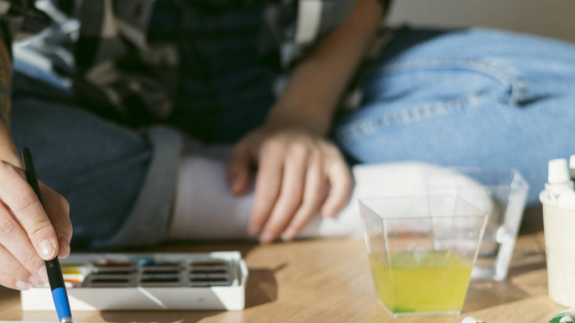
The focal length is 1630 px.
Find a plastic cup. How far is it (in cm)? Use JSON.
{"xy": [497, 209], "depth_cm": 123.0}
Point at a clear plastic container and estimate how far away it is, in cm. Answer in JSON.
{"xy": [421, 251], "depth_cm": 112.9}
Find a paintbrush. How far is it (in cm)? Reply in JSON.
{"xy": [58, 291], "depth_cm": 101.7}
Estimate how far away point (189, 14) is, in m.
1.378
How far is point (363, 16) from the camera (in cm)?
141.7
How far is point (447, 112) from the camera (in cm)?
133.6
